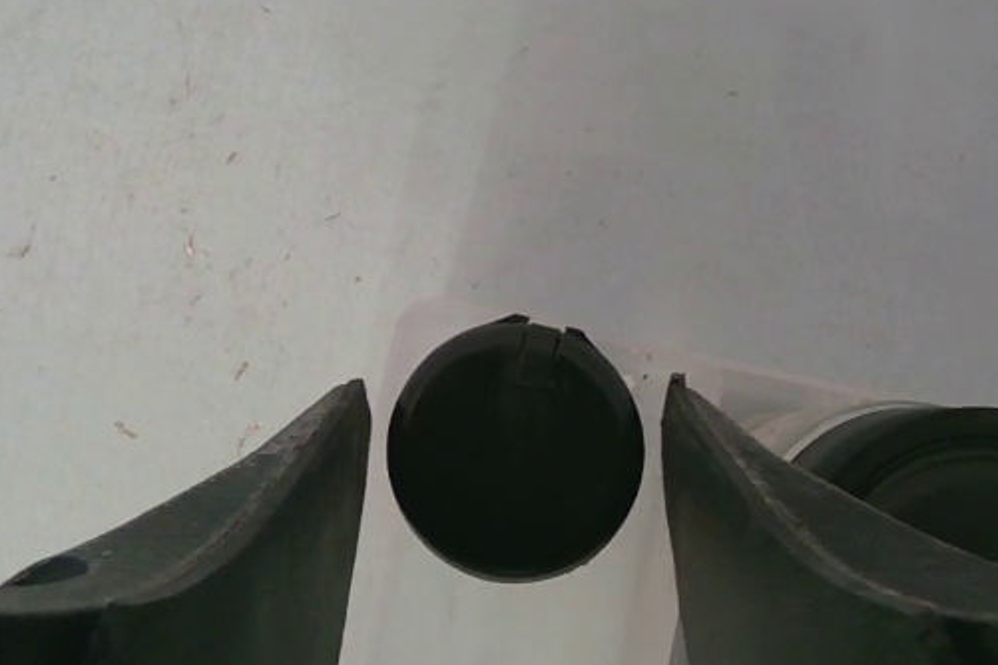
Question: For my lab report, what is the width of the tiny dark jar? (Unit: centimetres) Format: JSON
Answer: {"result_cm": 4.1}

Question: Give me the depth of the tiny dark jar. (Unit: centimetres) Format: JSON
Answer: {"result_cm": 13.3}

